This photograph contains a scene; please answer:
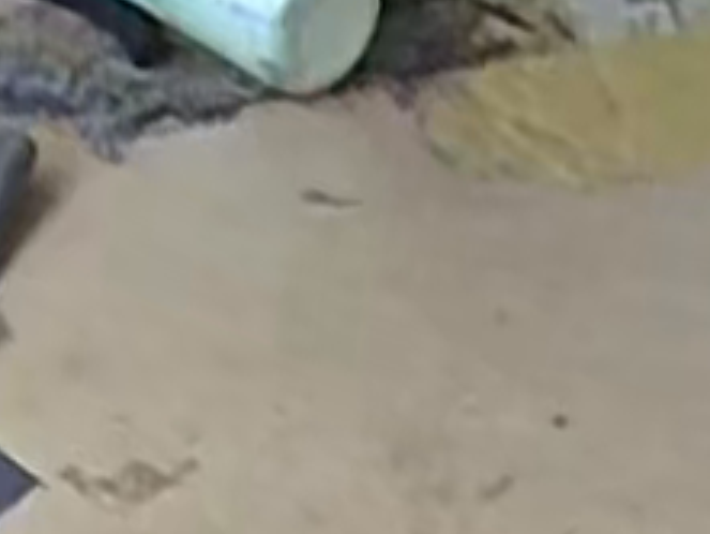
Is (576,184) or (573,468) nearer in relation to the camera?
(573,468)

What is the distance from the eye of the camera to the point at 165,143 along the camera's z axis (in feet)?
1.86

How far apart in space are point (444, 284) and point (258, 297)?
4.7 centimetres

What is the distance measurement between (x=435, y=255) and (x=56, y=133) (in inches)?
4.77

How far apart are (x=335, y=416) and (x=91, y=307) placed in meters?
0.08

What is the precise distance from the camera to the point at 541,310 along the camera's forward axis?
1.630 ft

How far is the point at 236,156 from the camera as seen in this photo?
558 millimetres

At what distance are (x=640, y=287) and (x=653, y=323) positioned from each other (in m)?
0.01

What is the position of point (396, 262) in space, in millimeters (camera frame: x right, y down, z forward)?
(11, -1, 519)

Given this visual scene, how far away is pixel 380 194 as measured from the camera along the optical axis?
0.54 metres

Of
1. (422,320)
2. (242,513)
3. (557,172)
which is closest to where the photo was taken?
(242,513)

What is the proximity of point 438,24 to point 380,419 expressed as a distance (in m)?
0.17

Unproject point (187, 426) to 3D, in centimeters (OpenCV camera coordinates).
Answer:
(-3.9, 3.7, 47.3)

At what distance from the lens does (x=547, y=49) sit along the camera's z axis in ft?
1.94

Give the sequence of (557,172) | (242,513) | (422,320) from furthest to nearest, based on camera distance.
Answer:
1. (557,172)
2. (422,320)
3. (242,513)

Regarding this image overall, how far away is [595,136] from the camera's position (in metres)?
0.56

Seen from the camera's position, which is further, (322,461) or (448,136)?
(448,136)

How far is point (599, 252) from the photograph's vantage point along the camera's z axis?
0.51m

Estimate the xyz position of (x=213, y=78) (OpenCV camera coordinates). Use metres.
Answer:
(-0.041, -0.055, 0.585)

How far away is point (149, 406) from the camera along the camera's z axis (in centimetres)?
47.8

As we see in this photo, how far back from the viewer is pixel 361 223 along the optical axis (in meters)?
0.53

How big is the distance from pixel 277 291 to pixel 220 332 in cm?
2.2
